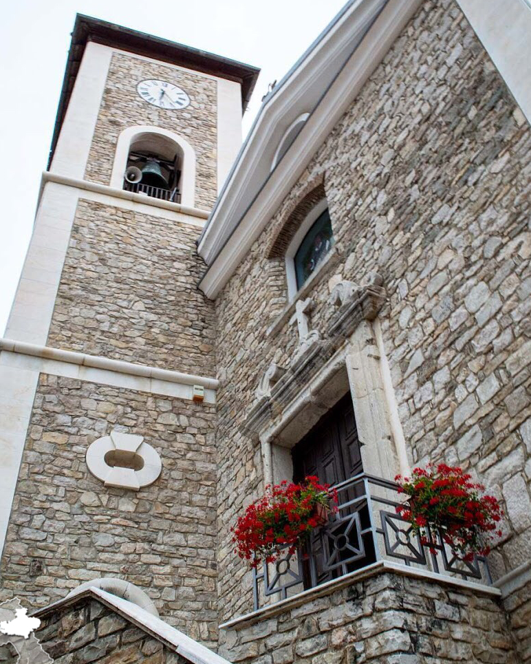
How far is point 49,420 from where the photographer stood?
7.54 meters

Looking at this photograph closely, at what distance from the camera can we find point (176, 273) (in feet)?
32.5

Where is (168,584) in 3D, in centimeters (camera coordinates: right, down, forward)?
(-92, 238, 686)

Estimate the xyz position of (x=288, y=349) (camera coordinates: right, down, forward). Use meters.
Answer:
(0.22, 0.17, 7.04)

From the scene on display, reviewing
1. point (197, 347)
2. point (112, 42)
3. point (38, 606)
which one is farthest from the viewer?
point (112, 42)

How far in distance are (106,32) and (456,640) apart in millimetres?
13886

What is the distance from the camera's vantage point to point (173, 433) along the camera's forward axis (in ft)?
26.5

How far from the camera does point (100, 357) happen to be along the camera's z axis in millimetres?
8304

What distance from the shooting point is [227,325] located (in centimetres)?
907

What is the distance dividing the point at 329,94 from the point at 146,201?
408cm

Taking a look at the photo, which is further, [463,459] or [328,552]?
[328,552]

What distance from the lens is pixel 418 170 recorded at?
577 centimetres

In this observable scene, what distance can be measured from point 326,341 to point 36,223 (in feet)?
17.2

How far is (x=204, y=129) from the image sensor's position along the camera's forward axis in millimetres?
13179

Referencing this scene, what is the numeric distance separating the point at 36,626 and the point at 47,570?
5.71 feet

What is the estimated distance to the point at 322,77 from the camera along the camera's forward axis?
7.99m

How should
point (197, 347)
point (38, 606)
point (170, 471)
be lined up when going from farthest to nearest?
point (197, 347) > point (170, 471) > point (38, 606)

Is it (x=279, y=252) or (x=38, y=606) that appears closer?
(x=38, y=606)

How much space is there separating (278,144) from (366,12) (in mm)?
2218

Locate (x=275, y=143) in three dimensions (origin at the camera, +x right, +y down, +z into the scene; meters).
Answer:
(0.12, -2.34, 8.95)

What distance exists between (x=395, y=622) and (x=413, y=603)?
0.16 metres

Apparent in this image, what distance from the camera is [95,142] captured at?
38.1ft

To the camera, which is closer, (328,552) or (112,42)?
(328,552)
